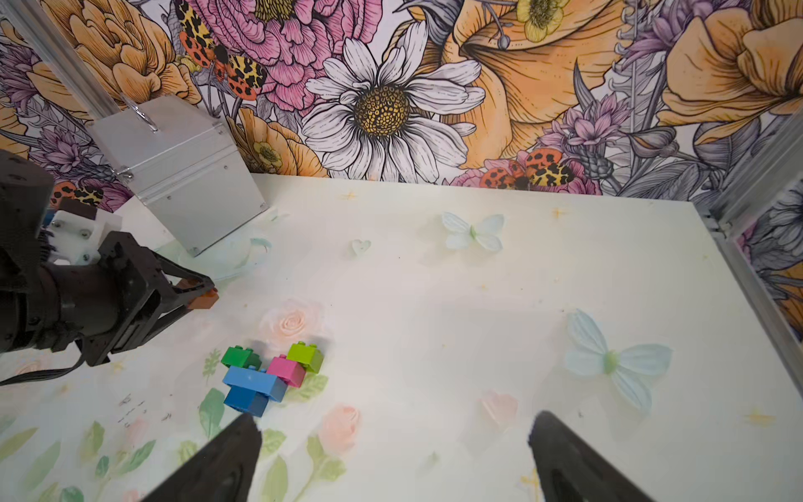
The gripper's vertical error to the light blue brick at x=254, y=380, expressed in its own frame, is 6.5 inches down.
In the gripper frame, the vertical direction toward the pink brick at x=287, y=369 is down.
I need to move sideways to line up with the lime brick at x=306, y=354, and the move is 4.2 inches to the left.
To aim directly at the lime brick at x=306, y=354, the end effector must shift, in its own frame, down.
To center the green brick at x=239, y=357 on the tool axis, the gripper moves 7.4 inches to the left and 6.3 inches down.
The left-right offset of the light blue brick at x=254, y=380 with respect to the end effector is 6.3 inches to the left.
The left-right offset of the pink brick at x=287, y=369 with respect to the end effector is 4.9 inches to the left.
